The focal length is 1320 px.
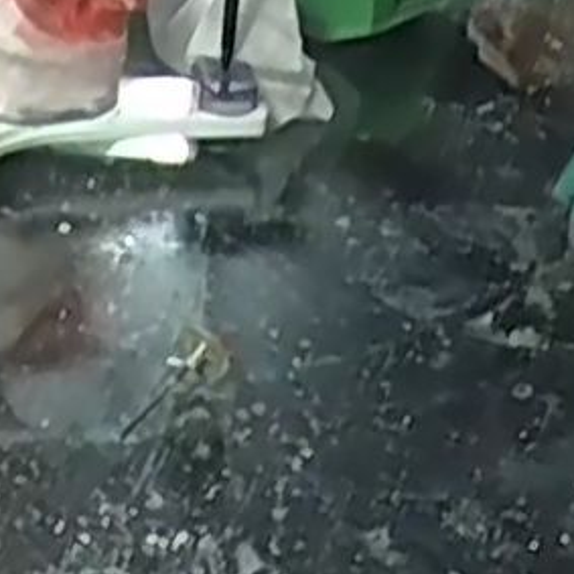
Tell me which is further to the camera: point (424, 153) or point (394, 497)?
point (424, 153)

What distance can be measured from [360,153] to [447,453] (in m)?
0.219

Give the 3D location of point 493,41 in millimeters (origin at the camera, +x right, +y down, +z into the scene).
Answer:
(146, -175, 953)

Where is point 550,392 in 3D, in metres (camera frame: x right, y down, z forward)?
(0.088, 0.036, 0.454)

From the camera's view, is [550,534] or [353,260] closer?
[550,534]

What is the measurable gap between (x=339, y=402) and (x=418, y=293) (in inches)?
3.16

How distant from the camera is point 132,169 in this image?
0.577 m

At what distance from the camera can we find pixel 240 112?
22.63 inches

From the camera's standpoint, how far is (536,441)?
0.432 metres

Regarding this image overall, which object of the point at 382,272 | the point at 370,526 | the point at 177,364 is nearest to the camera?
the point at 370,526

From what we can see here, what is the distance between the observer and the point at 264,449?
41.6 centimetres

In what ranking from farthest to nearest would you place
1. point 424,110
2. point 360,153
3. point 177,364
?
point 424,110 → point 360,153 → point 177,364

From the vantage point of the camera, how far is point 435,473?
1.352 ft

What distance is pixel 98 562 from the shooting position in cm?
36.4

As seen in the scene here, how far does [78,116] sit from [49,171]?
0.118ft

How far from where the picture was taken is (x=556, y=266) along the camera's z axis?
0.529 m

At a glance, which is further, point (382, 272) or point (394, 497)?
point (382, 272)

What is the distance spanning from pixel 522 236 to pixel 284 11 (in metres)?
0.153

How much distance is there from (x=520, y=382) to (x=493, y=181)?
0.164 metres

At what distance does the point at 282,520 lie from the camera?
0.389m

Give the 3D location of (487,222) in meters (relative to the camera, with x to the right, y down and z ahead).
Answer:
(0.083, -0.027, 0.554)

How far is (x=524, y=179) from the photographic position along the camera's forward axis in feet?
1.993

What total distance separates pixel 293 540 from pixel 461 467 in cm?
6.5
